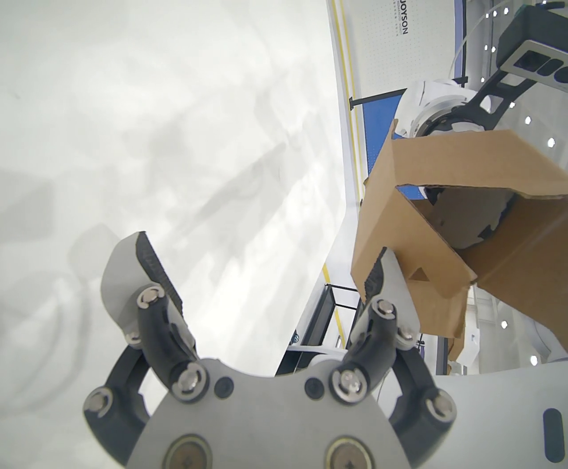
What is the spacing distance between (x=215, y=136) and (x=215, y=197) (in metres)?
0.061

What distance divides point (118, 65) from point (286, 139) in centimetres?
23.6

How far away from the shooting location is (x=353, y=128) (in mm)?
2805

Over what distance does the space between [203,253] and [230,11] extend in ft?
0.838

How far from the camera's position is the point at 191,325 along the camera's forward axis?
0.679 ft

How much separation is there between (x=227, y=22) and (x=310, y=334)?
2.202 m

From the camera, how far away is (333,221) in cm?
59.0

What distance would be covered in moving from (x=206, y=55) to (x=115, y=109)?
0.111 meters

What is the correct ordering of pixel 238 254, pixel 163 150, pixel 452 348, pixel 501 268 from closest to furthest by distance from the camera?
pixel 501 268 → pixel 163 150 → pixel 238 254 → pixel 452 348

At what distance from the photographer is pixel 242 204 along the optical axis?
0.846ft

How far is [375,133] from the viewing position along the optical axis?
9.000ft

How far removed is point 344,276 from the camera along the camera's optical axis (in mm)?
2897

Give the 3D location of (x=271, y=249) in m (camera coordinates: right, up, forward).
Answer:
(0.000, -0.017, 0.324)

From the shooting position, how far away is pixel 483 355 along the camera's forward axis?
330.4 centimetres

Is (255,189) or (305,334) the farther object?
(305,334)

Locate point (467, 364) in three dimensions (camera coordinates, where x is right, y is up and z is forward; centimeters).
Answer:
(148.8, -95.5, 148.8)

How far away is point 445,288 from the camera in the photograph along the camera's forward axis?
0.382ft

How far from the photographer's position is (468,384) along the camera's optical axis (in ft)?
1.147

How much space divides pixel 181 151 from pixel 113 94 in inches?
2.32

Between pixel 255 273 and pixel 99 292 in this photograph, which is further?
pixel 255 273

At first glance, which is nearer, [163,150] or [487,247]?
[487,247]

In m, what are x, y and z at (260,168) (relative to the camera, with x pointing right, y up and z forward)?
(-0.015, 0.091, 0.280)

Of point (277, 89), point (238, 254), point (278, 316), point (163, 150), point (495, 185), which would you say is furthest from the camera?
point (278, 316)
